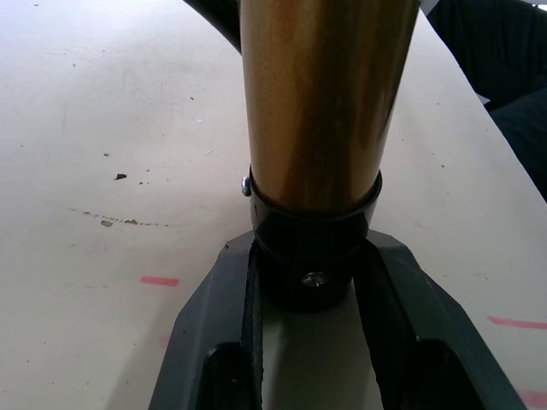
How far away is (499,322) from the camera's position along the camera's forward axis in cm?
9.6

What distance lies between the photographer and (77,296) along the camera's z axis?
0.094 metres

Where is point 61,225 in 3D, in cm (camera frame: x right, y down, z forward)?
(-7.0, 0.6, 11.0)

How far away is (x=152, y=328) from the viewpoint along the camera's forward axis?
0.291 feet

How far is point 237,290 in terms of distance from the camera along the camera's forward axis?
66 mm

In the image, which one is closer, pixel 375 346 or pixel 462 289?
pixel 375 346

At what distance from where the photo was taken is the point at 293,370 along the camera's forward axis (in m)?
0.084

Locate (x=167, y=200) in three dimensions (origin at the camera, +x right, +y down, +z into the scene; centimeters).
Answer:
(-3.8, -0.2, 11.9)

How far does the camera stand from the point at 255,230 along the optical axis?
7.8 centimetres

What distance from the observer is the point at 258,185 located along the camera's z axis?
68 mm

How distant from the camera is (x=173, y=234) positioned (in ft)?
0.358

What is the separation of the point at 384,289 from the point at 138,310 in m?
0.065

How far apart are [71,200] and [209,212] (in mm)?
49

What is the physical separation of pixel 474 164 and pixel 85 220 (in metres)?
0.154

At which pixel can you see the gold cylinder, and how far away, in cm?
(321,93), 5.3 cm

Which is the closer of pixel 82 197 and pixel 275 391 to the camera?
pixel 275 391

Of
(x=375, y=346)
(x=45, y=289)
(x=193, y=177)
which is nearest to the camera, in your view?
(x=375, y=346)
